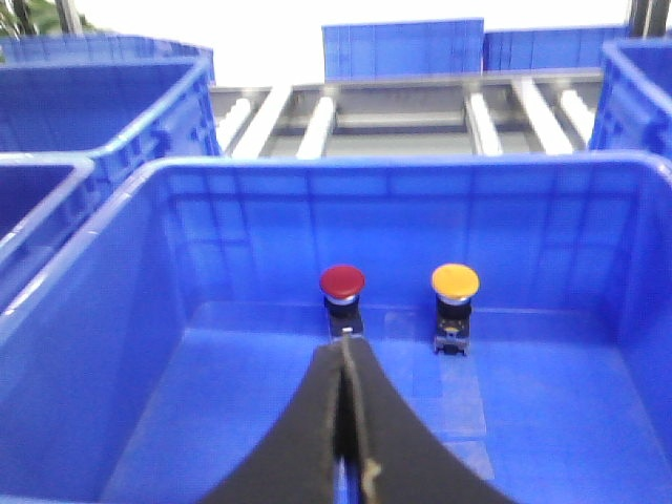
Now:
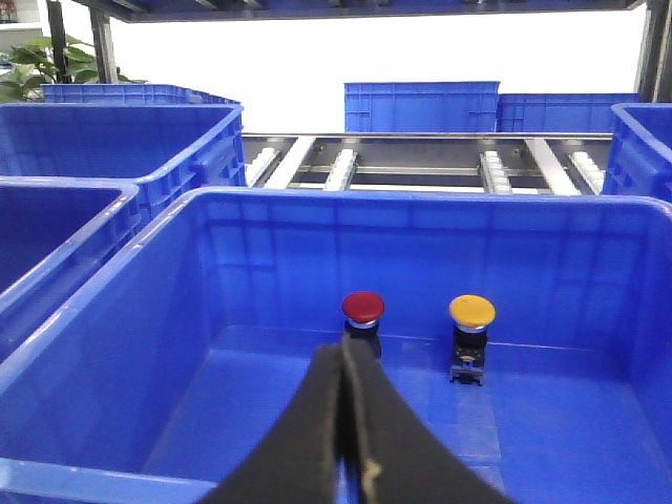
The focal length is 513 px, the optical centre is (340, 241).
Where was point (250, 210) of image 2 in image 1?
[217, 182]
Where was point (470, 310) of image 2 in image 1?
[453, 281]
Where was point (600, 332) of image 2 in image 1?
[588, 294]
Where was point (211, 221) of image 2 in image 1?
[175, 195]
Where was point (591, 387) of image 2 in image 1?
[579, 353]
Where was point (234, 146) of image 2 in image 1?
[201, 106]
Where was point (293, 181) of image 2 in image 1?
[271, 136]
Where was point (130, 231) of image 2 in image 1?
[89, 211]
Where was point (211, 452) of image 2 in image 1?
[190, 439]
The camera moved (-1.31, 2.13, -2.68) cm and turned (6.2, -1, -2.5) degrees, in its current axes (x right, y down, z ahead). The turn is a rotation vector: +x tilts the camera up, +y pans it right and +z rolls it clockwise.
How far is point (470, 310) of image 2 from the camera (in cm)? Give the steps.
Match in image 1: (453, 281)
Lens distortion: small
With the camera's turn undone = (453, 281) rotated by (-6.2, 1, 2.5) degrees = (461, 343)
Shift in y = 343 − 310 = 33 px
Pixels from centre = 343 − 241 = 102 px
Depth = (focal length × move down − pixels from centre × move ahead) / shift = (513 × 2.13 − 102 × (-2.68)) / 33 = (1092.69 − (-273.36)) / 33 = 1366.05 / 33 = 41.4 cm
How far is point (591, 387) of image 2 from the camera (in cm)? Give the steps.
Match in image 1: (579, 353)
Lens distortion: small
With the camera's turn undone = (579, 353) rotated by (-6.2, 1, 2.5) degrees = (591, 425)
Shift in y = 425 − 387 = 38 px
Pixels from centre = 425 − 241 = 184 px
Depth = (focal length × move down − pixels from centre × move ahead) / shift = (513 × 2.13 − 184 × (-2.68)) / 38 = (1092.69 − (-493.12)) / 38 = 1585.81 / 38 = 41.7 cm
